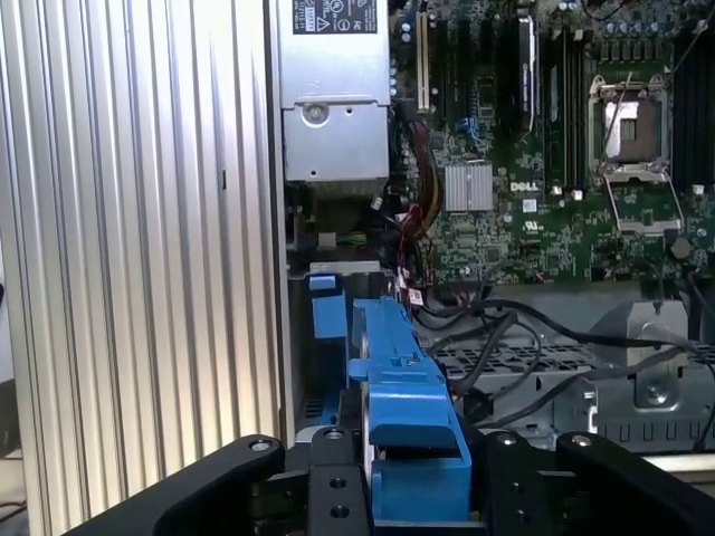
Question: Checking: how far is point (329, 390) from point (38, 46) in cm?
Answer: Between point (329, 390) and point (38, 46), the distance is 45.2 centimetres.

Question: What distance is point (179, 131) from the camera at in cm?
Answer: The scene depth at point (179, 131) is 45.1 centimetres.

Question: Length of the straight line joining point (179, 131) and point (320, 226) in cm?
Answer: A straight line from point (179, 131) to point (320, 226) would be 22.0 centimetres long.

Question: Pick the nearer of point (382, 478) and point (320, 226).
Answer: Checking point (382, 478) against point (320, 226), the one with less depth is point (382, 478).

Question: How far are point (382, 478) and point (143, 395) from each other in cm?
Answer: A straight line from point (382, 478) to point (143, 395) would be 43.6 centimetres long.

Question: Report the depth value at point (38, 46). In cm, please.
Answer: The z-distance from the camera to point (38, 46) is 44.4 centimetres.

